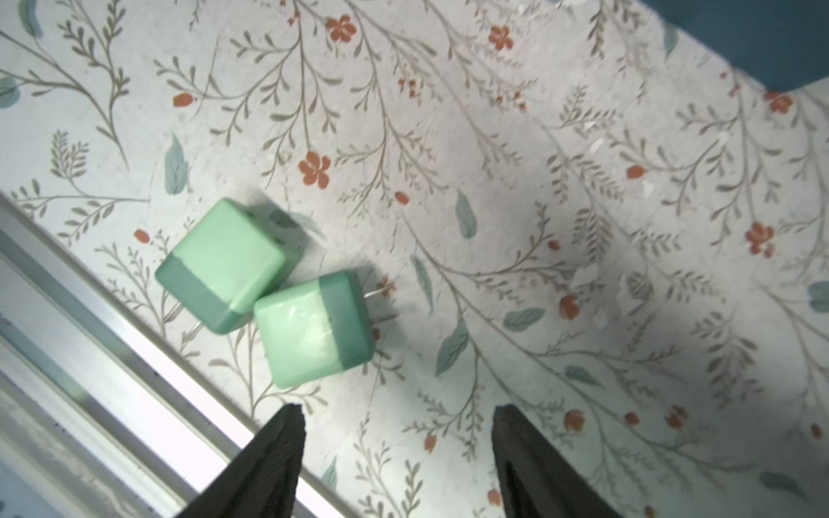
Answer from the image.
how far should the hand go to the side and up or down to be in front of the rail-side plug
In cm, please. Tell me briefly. Approximately 7.9cm to the left and 2.7cm up.
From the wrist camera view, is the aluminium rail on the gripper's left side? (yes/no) yes
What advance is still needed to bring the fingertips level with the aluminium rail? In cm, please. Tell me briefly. 4.9cm from the fingertips.
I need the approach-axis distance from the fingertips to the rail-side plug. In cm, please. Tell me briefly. It's 4.8cm.
